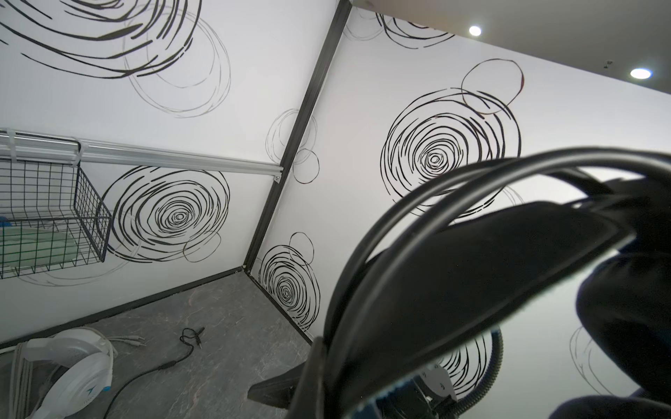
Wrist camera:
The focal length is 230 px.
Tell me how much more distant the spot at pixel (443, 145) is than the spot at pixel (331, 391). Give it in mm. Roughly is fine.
~534 mm
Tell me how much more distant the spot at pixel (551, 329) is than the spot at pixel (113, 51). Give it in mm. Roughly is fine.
~118 mm
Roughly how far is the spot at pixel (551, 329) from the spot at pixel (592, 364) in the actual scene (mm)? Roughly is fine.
~85 mm
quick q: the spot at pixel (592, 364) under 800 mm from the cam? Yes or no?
yes
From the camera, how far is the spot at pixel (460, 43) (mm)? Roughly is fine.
~573 mm
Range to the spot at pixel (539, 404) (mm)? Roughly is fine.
~540 mm
